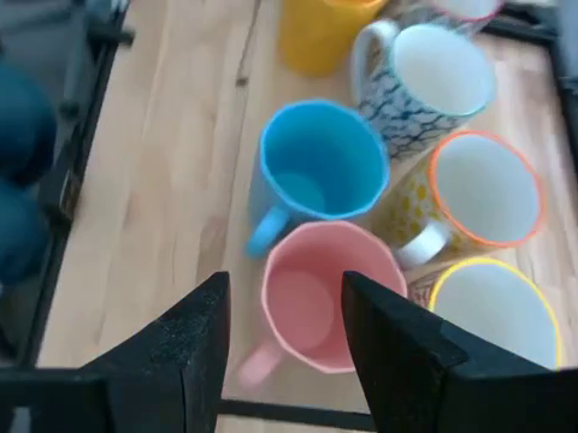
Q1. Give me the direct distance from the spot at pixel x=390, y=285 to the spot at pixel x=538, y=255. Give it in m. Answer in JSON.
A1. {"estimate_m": 0.458}

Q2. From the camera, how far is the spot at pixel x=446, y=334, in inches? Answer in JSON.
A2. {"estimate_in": 2.8}

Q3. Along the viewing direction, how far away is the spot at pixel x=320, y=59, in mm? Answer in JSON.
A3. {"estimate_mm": 374}

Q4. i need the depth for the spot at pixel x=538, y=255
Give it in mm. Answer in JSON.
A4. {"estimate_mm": 589}

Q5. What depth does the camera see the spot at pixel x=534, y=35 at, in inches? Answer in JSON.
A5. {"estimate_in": 29.3}

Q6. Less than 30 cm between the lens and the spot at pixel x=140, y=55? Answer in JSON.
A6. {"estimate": false}

